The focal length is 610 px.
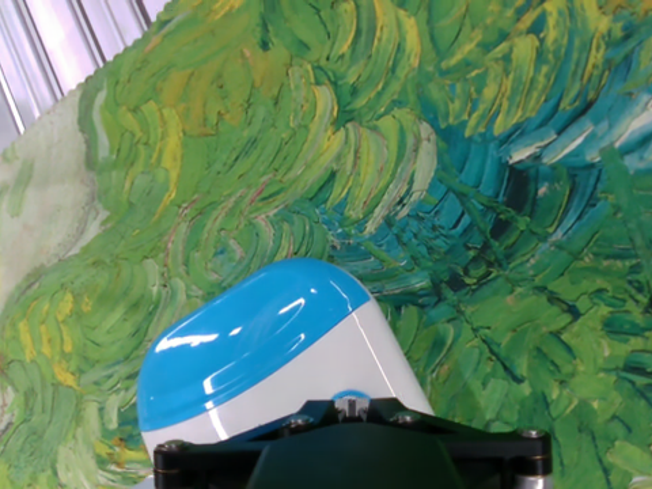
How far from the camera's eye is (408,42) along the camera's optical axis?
0.966 feet

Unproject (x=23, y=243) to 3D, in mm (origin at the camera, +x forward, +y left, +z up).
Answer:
(407, 194, 0)

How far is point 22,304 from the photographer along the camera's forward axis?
1.336 feet

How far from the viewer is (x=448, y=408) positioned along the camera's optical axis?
287 millimetres

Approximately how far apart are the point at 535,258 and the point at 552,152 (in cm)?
4.7

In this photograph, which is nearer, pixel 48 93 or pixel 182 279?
pixel 182 279

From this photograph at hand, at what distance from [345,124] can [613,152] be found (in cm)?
12.7

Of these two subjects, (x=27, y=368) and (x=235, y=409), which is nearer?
(x=235, y=409)

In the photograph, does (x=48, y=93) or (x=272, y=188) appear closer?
(x=272, y=188)

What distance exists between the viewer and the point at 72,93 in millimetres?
386

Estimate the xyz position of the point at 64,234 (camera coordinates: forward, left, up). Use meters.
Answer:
(0.392, 0.162, 0.006)

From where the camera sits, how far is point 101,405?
379 mm

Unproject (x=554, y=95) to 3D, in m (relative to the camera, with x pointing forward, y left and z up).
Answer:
(0.266, -0.100, 0.065)

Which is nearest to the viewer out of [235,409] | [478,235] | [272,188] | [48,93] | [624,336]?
[624,336]

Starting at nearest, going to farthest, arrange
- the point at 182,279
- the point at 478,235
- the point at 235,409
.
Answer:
the point at 478,235 < the point at 235,409 < the point at 182,279

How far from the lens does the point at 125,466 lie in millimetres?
369

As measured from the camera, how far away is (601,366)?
258mm

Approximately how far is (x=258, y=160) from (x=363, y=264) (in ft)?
0.271

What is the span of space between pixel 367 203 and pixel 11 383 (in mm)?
272

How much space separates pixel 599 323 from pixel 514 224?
5.6 cm

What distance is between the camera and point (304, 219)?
321 mm

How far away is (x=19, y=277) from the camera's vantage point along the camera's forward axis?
16.08 inches

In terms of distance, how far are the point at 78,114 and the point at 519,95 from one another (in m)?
0.263
